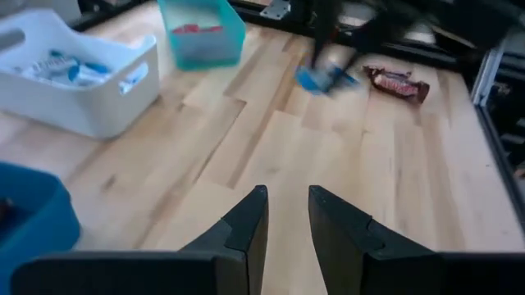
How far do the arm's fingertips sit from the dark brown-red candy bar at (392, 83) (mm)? 419 mm
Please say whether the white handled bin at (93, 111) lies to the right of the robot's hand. nope
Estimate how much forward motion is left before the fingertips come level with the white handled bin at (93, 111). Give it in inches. 7.4 in
